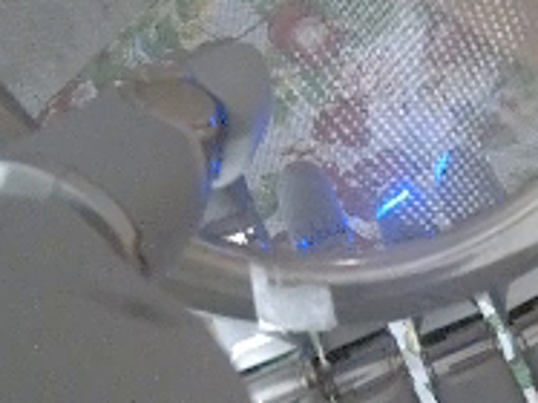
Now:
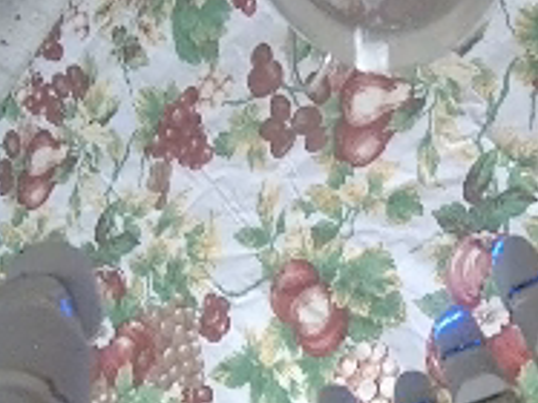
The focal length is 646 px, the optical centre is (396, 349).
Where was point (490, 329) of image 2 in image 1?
out of view
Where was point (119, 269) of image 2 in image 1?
out of view
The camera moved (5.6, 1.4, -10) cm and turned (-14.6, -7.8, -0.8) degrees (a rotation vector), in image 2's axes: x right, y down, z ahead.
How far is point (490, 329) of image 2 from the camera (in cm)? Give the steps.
In image 1: out of view, so can't triangulate
Depth by eye ~ 54.1 cm
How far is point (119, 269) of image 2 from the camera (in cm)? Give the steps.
In image 1: out of view, so can't triangulate
Depth by eye ~ 69.7 cm
